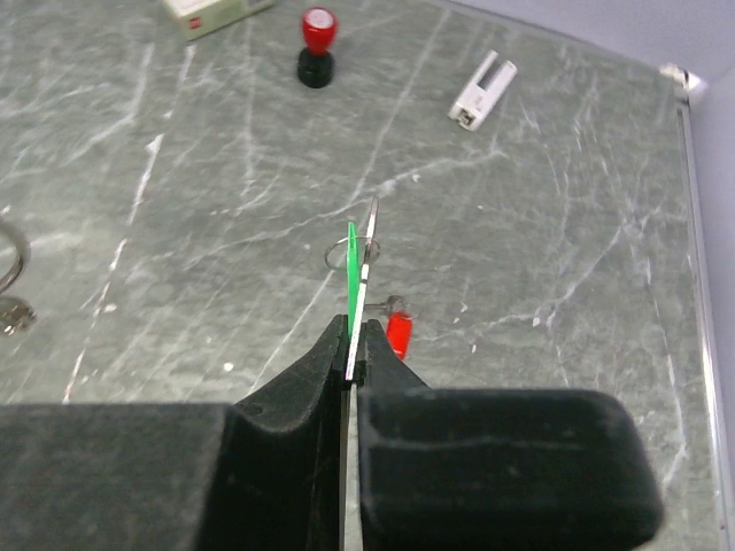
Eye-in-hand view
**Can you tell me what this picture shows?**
It shows a dark gripper reaching over a grey marbled surface with a few small objects scattered on it.

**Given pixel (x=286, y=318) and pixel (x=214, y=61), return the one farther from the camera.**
pixel (x=214, y=61)

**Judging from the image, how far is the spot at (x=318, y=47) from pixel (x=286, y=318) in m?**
0.267 meters

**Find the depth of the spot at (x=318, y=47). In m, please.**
0.444 meters

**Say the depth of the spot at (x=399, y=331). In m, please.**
0.421 meters

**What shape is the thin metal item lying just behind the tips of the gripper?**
It is a round ring.

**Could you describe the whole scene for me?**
A black gripper extends from the bottom of the view over a grey stone-like surface with white veins. Scattered around are a red and black knobbed object, a small white device, a metal ring and a small item with a red part, with more objects partly in view at the edges. Pale lavender panels border the surface at the top right and along the right side.

